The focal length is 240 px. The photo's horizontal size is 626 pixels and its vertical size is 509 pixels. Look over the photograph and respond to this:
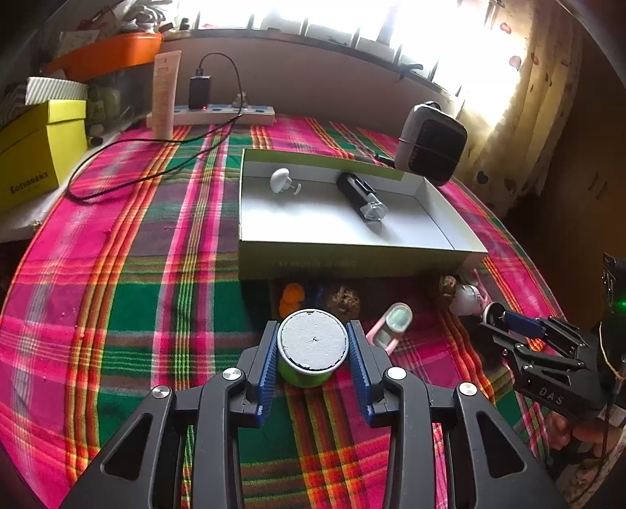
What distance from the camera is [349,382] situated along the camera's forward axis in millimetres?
130

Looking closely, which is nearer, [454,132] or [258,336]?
[258,336]

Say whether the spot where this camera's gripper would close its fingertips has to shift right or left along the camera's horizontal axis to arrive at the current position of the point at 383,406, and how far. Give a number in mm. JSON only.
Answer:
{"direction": "right", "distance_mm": 23}

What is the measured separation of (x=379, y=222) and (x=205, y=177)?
19.5 cm

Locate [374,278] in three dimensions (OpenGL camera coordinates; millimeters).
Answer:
(49, -10, -189)

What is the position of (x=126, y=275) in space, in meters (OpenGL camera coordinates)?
(-0.135, -0.007, -0.136)

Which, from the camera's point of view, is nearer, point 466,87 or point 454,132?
point 454,132

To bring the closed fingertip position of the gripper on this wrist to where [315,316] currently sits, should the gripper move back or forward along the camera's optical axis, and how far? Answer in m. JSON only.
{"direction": "back", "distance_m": 0.018}

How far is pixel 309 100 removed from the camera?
52.8 centimetres

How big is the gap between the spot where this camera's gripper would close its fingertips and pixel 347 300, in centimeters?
2.7

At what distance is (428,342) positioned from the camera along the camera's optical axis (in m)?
0.161

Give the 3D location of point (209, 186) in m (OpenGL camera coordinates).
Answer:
(-0.108, 0.083, -0.224)

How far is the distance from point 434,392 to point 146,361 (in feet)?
0.471

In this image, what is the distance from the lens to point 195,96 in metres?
0.330

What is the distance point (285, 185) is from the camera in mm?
229

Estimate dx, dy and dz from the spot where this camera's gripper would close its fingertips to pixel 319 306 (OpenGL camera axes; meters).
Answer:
(0.004, 0.011, -0.012)

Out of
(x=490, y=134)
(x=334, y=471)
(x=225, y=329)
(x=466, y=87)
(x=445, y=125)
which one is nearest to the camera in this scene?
(x=334, y=471)

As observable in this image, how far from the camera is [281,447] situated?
9.7 cm

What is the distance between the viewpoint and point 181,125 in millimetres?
342

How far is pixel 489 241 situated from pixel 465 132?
190 millimetres

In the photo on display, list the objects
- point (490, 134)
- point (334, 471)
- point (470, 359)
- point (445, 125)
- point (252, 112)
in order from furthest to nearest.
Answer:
point (490, 134)
point (252, 112)
point (445, 125)
point (470, 359)
point (334, 471)

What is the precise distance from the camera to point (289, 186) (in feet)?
0.821

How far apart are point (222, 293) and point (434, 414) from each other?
0.137 metres

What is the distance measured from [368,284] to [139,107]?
2.105 feet

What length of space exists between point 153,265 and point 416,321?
202mm

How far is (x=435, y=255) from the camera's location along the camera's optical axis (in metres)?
0.184
